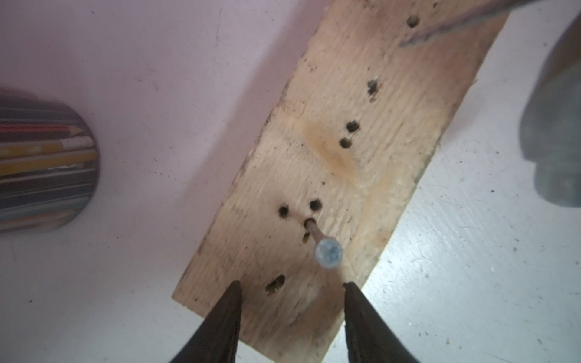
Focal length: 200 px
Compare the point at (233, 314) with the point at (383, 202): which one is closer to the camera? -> The point at (233, 314).
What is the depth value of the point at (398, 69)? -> 10.0 cm.
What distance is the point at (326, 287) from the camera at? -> 9.9 cm.
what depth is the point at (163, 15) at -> 13.6 cm.
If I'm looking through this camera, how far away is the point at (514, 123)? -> 13.9 cm.
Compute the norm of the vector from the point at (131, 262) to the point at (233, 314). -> 10.2 cm.
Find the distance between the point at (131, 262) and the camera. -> 13.6 cm.
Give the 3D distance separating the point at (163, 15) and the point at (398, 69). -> 15.3 cm.
